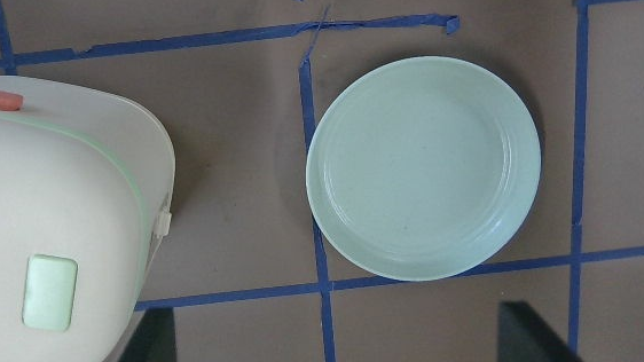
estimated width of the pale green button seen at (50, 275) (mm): 26
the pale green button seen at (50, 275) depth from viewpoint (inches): 11.3
